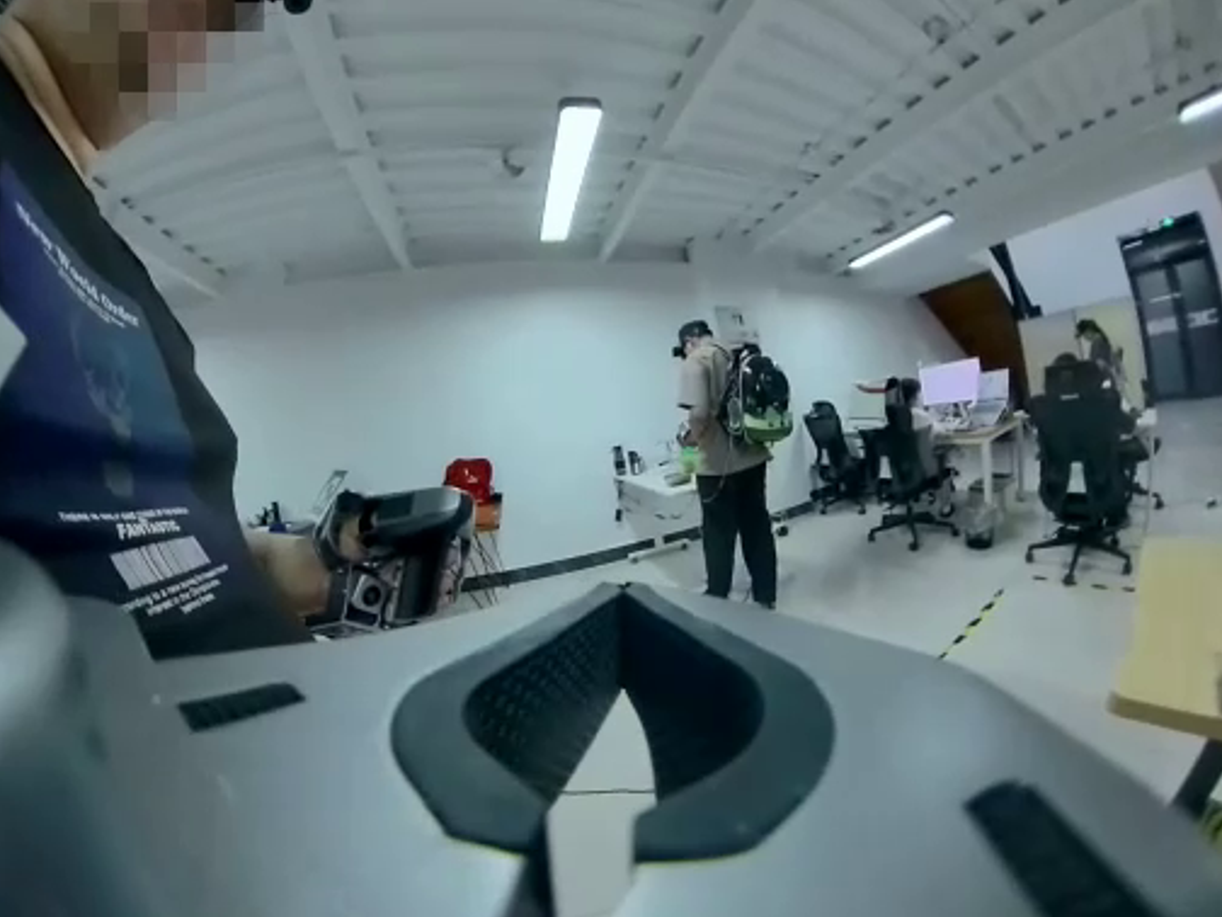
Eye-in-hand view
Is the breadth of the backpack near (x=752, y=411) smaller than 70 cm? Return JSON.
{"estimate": true}
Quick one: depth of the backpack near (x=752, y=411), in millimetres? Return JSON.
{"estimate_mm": 1686}
